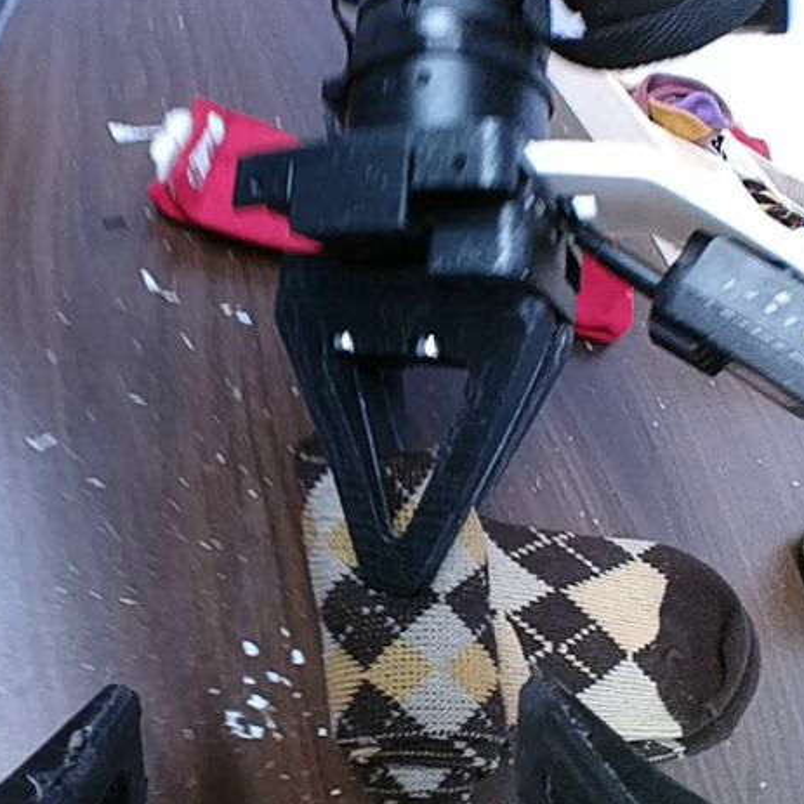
The sock at pixel (629, 622) lies ahead of the gripper tips, along the gripper axis, by 2.5 inches.
